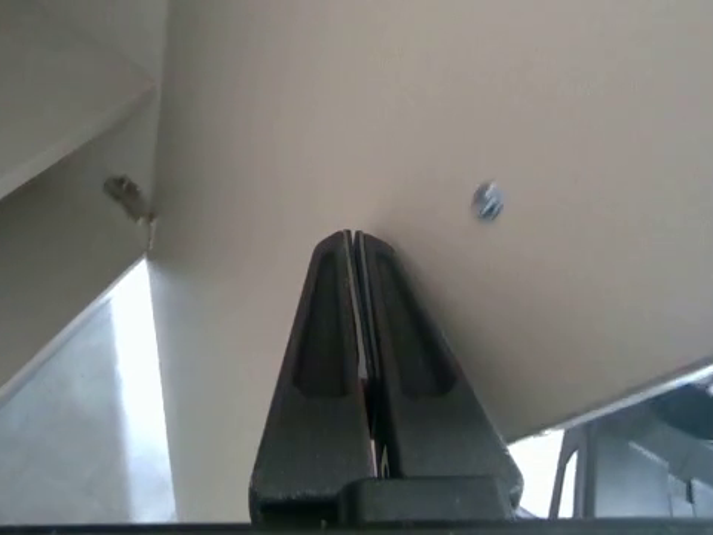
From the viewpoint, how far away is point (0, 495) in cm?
54.6

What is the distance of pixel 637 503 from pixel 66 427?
644 millimetres

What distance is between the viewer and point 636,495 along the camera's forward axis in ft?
1.172

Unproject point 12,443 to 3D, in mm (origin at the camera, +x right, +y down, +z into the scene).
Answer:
(-439, 225, 578)

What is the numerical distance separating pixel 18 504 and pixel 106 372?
0.189 m

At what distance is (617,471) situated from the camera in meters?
0.362

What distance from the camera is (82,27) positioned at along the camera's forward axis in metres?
0.409

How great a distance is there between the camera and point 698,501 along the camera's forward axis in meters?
0.369

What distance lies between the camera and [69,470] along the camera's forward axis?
0.592 metres

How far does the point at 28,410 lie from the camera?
1.982 ft

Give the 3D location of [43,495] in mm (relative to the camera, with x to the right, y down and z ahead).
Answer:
(-389, 284, 565)

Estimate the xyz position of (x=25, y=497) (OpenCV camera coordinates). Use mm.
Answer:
(-406, 283, 556)

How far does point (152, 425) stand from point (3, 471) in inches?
7.18

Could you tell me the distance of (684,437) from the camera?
380mm

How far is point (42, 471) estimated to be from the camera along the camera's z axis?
1.895 ft
